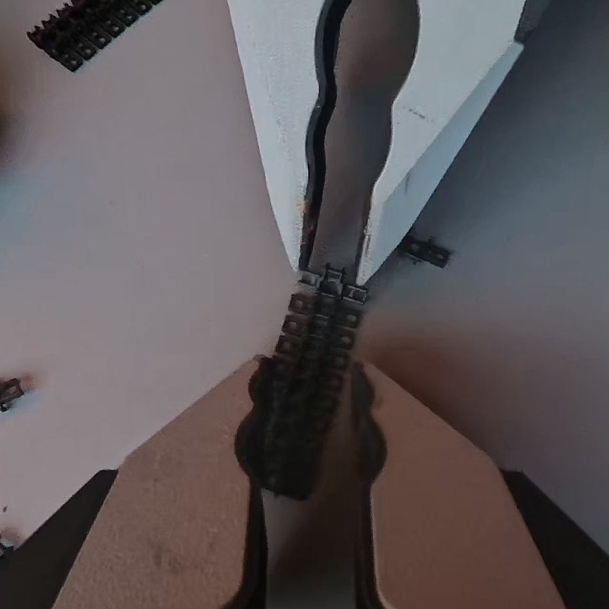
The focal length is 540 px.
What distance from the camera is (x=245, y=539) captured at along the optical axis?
0.08m

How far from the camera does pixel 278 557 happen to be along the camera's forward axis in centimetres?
13.3

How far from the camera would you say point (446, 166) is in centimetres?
14.5

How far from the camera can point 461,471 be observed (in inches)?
3.53

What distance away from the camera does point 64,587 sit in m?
0.07

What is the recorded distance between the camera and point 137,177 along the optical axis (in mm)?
184

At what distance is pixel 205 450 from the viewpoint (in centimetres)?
9.6

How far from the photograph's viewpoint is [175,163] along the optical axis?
187mm

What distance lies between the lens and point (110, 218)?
17.8 cm
